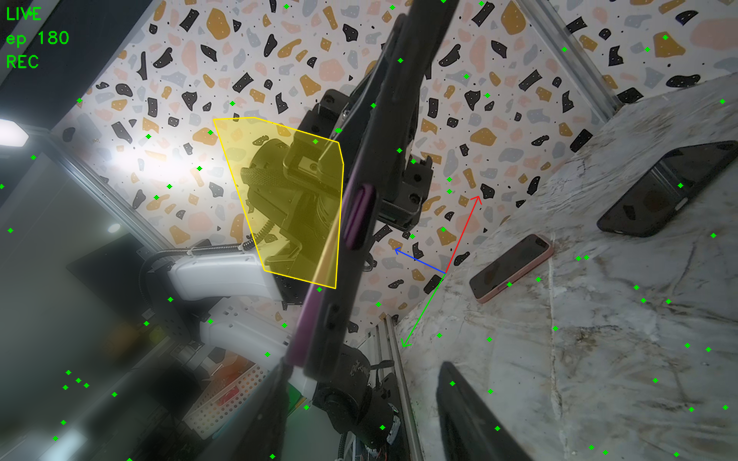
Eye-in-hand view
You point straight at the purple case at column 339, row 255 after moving 6 millimeters to the left and 44 millimeters up.
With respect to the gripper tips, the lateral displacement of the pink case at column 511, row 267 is 264 millimeters to the right.
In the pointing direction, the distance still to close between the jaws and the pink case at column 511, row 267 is 311 millimeters.
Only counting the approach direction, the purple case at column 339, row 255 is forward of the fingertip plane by 6 millimeters.
